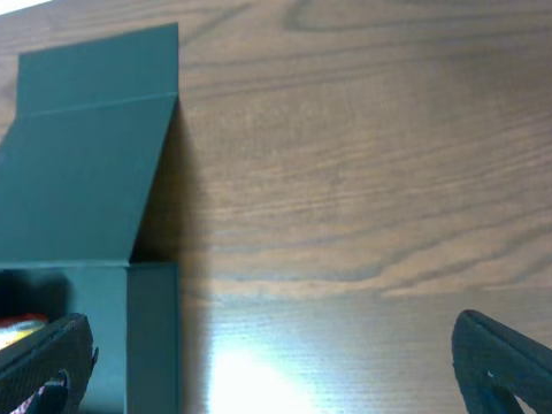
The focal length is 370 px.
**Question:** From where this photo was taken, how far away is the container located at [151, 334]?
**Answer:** I'd estimate 302 millimeters.

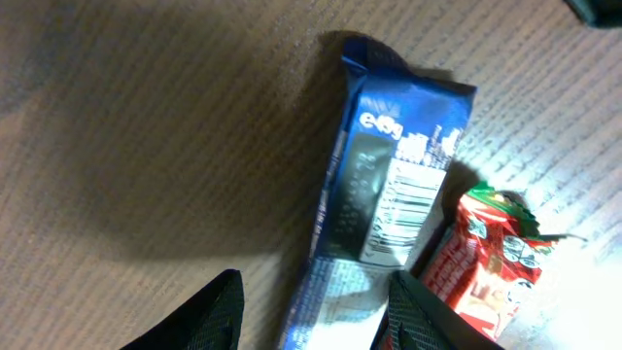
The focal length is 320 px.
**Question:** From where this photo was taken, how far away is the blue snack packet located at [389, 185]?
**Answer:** I'd estimate 83 millimeters.

